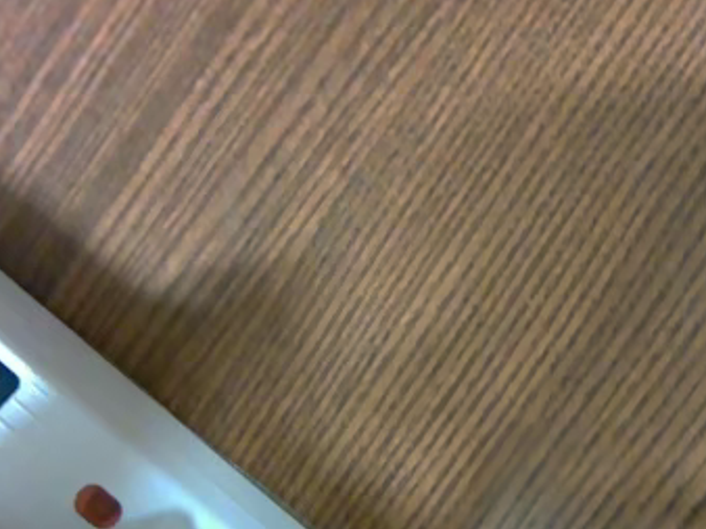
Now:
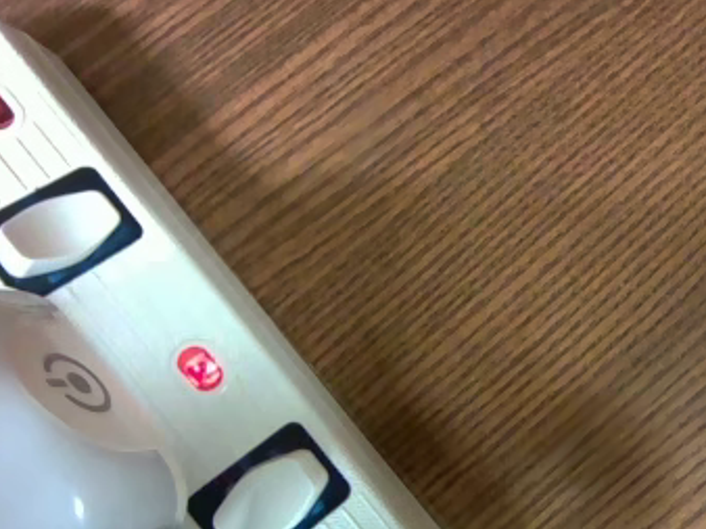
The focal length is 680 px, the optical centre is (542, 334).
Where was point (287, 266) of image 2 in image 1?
[191, 369]
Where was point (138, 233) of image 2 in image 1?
[16, 382]
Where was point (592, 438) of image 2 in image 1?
[537, 476]
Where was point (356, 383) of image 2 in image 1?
[284, 472]
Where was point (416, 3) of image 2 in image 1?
[247, 63]
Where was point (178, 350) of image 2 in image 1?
[74, 493]
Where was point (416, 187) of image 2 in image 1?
[293, 254]
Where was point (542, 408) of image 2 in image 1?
[476, 456]
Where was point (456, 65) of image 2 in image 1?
[301, 115]
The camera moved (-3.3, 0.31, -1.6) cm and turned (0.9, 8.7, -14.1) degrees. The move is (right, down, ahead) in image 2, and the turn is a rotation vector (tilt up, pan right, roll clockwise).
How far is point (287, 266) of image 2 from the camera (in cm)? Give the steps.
Match in image 1: (191, 369)
Lens distortion: small
Corrected for the turn = (191, 369) rotated by (-0.9, -8.7, 14.1) degrees = (50, 275)
Parallax in x = 50 − 287 = -237 px
Pixels from centre = 50 − 542 = -492 px
Depth = (focal length × move right − pixels from centre × move ahead) / parallax = (680 × (-3.3) − (-492) × (-1.6)) / (-237) = (-2244 − 787.2) / (-237) = -3031.2 / (-237) = 12.8 cm
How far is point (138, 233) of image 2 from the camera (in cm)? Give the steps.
Match in image 1: (16, 382)
Lens distortion: too large to triangulate
Estimated depth ≈ 10.8 cm
